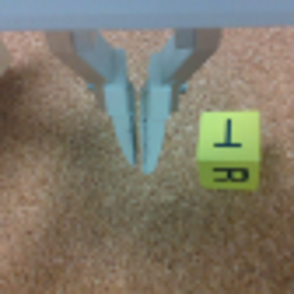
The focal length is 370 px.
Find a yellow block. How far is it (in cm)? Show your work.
Pixel: (229, 152)
Edges: (229, 113), (229, 187)
Apparent size = 187 − 113 = 74 px
Physical size ≈ 4.3 cm
Depth = focal length × physical size / apparent size = 370 × 4.3 / 74 = 21.5 cm
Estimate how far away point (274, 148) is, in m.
0.237
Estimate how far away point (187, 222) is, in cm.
22.2
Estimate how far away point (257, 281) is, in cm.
19.7
